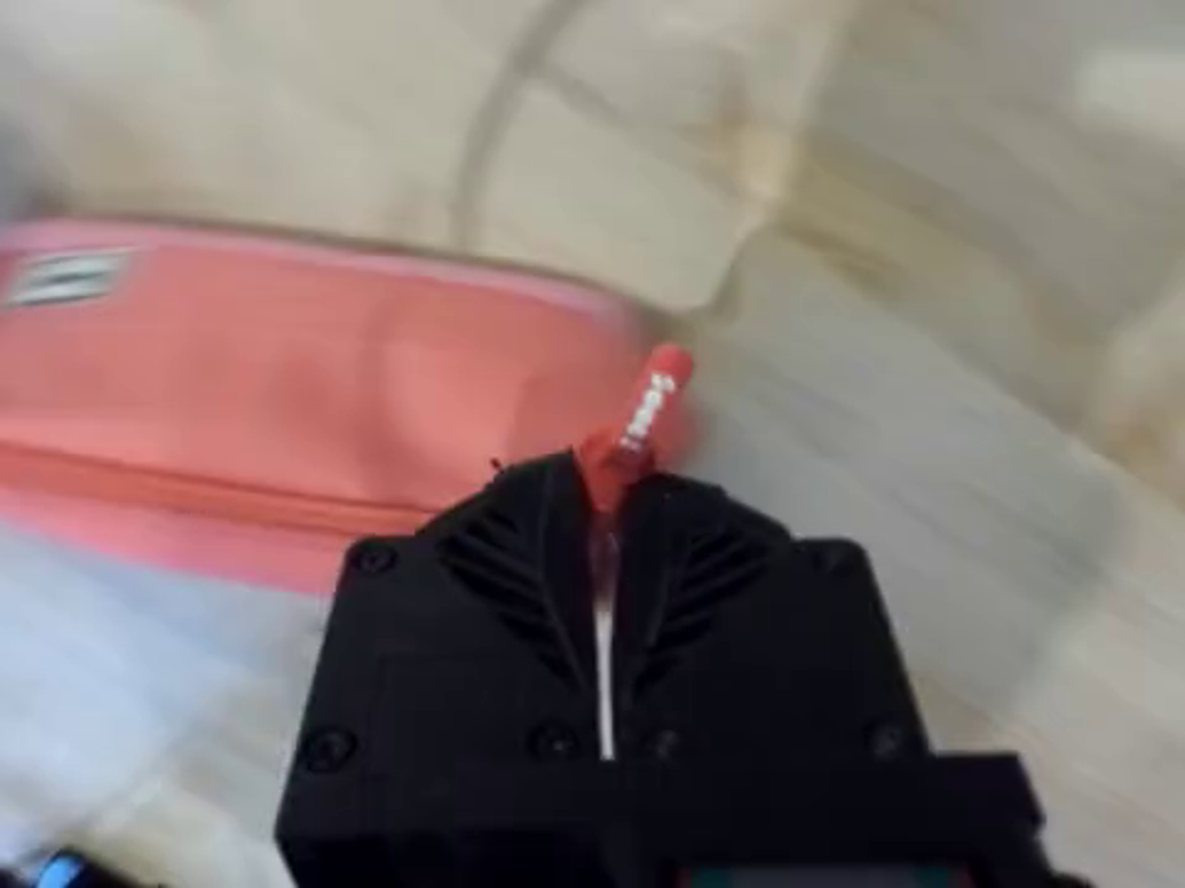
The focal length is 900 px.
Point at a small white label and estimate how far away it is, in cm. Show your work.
Location: (67, 275)
Edge pixels: (16, 282), (121, 272)
Apparent size = √((121 - 16)² + (282 - 272)²) = 105 px
True size ≈ 3.0 cm
Depth = focal length × true size / apparent size = 900 × 3.0 / 105 = 25.7 cm
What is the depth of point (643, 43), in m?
0.232
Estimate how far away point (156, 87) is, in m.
0.259
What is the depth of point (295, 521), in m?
0.216
